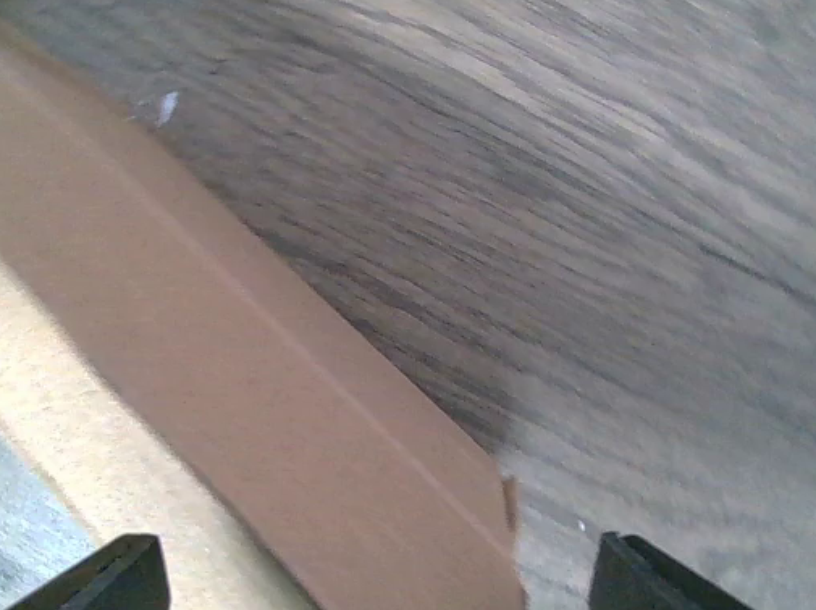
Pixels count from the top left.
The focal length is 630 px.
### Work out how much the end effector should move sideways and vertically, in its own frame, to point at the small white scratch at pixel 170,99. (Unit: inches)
The in-plane displacement from the gripper axis to the small white scratch at pixel 170,99 amounts to 2.9 inches left and 2.2 inches up.

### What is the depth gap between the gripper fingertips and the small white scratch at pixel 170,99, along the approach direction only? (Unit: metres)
0.165 metres in the pointing direction.

